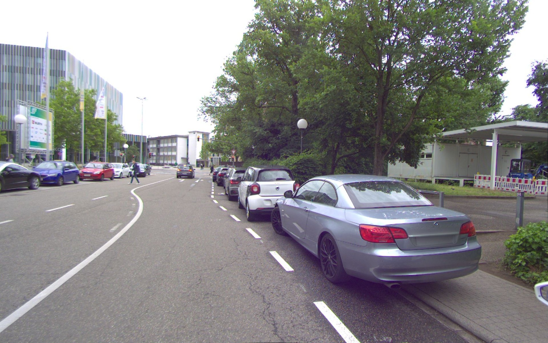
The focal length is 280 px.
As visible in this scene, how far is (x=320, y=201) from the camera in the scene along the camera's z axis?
4.32 m

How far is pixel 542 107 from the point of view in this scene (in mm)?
28879

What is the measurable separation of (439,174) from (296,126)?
15.6m

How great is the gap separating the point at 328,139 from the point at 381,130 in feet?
10.3

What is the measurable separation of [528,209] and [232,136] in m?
67.7

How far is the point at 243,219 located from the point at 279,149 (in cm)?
1205

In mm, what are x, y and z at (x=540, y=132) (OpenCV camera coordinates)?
(20393, -3033, 21669)

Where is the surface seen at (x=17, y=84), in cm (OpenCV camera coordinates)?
(-6400, -2123, 6947)

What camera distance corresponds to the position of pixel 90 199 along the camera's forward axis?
1012 cm

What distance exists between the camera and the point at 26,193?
11.5m

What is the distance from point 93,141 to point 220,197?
35.3m

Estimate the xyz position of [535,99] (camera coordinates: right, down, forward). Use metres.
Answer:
(28.66, -7.89, 31.03)

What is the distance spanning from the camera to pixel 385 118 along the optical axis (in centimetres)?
1624

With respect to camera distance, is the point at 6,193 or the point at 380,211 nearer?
the point at 380,211

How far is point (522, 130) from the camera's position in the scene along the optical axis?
21.2 meters

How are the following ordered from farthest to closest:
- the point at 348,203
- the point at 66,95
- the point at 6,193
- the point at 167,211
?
1. the point at 66,95
2. the point at 6,193
3. the point at 167,211
4. the point at 348,203

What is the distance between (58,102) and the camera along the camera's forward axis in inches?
1482

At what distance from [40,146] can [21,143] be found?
6.63 meters

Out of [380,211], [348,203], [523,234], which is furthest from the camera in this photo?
[523,234]

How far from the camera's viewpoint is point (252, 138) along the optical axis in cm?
2030

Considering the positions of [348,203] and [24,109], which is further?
[24,109]

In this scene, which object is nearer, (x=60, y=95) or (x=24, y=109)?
(x=24, y=109)

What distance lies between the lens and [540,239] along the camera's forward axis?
171 inches
